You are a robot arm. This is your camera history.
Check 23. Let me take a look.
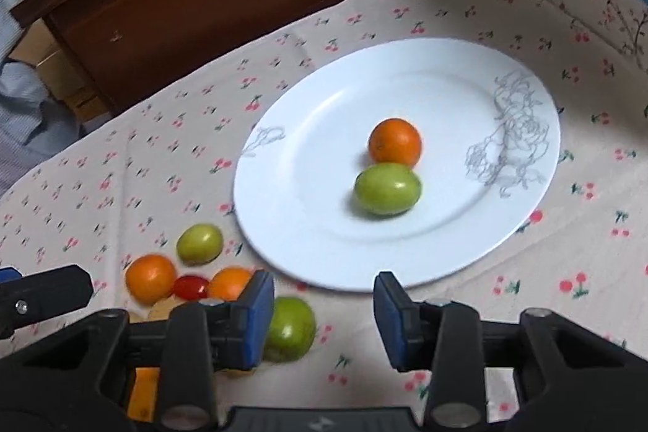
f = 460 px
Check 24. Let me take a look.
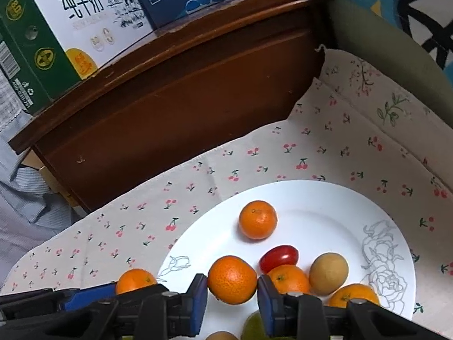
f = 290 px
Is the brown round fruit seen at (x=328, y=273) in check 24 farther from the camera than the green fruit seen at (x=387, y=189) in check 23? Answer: No
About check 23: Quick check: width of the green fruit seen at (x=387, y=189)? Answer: 3.7 cm
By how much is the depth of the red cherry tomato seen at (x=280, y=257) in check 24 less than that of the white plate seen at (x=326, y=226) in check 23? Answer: 5.5 cm
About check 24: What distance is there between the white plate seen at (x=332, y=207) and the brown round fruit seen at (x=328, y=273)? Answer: 7.3 cm
